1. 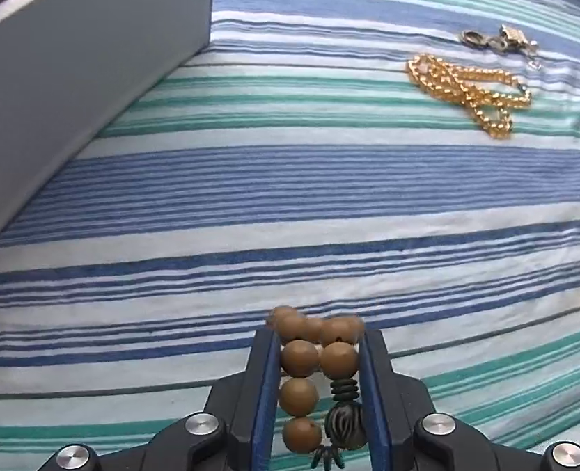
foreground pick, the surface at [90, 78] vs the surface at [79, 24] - The surface at [79, 24]
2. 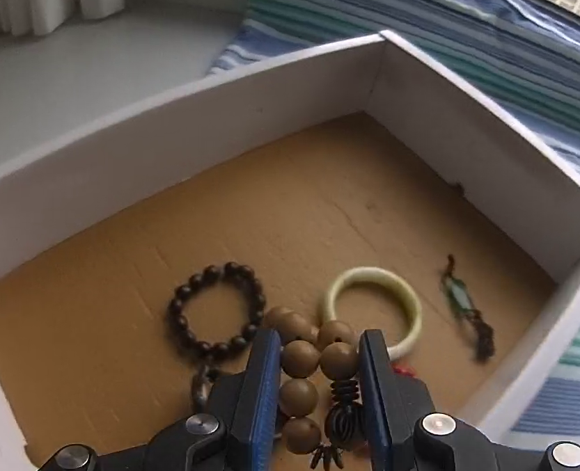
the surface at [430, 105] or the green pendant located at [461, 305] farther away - The surface at [430, 105]
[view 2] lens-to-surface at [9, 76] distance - 45 centimetres
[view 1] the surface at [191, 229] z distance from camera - 20 centimetres
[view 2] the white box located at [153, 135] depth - 30 centimetres
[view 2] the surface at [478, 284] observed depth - 34 centimetres
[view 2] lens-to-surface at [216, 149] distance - 37 centimetres
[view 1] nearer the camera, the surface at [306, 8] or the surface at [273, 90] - The surface at [273, 90]
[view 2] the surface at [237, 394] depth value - 10 centimetres
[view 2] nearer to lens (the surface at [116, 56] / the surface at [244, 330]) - The surface at [244, 330]
